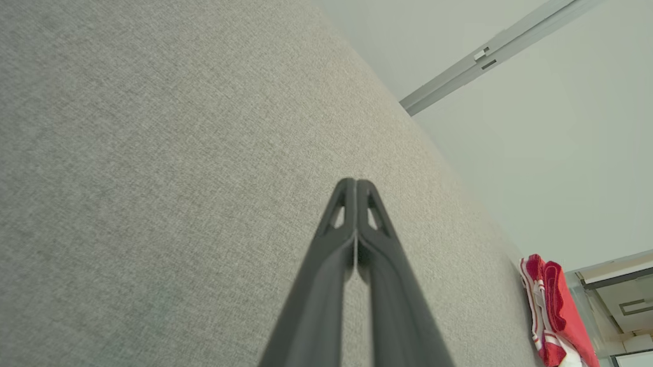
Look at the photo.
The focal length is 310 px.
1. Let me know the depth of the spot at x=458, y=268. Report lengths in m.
0.344 m.
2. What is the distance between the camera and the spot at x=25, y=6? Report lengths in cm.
14.4 cm.
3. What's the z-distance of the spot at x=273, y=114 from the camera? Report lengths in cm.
23.2 cm.
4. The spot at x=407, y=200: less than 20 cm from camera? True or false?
False.
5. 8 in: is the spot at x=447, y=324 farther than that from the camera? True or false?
True.
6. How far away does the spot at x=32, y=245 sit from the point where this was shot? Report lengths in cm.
12.2 cm.
